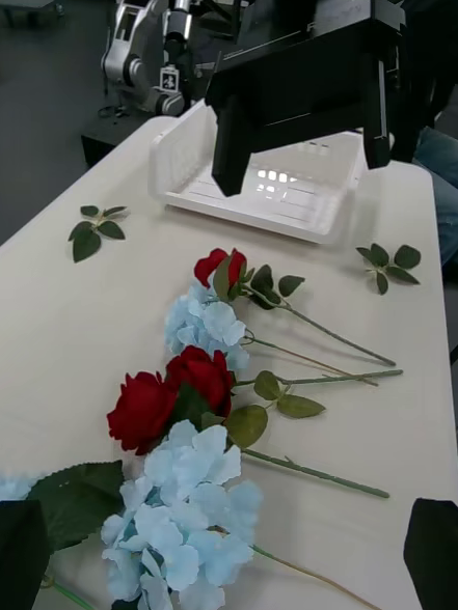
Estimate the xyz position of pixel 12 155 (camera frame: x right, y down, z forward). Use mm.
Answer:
(-1361, -947, 2554)

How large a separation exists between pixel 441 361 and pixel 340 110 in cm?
44.6

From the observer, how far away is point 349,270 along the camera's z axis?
696 mm

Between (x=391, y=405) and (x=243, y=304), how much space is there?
0.249m

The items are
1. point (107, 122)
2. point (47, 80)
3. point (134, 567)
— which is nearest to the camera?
point (134, 567)

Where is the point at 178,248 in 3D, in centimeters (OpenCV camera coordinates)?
(-8.8, -9.8, 70.8)

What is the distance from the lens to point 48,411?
1.570 ft

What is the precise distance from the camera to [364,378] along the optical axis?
539 millimetres

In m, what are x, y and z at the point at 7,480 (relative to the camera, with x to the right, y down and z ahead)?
(-0.232, 0.185, 0.420)

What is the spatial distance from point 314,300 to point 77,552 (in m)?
0.451

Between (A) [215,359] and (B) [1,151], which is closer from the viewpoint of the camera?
(A) [215,359]

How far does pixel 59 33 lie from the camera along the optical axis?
14.678 feet

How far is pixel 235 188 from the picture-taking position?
0.263m

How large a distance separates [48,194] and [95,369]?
6.786 ft

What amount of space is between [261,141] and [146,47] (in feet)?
6.742

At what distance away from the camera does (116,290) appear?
0.627m

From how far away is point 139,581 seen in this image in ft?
1.089

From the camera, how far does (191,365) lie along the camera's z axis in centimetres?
44.8

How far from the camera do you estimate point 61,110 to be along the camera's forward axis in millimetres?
3070

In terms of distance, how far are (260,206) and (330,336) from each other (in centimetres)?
33.2

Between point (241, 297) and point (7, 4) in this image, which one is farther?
point (7, 4)

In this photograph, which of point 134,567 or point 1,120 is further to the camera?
point 1,120

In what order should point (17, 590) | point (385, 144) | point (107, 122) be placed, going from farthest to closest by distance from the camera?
point (107, 122) → point (385, 144) → point (17, 590)
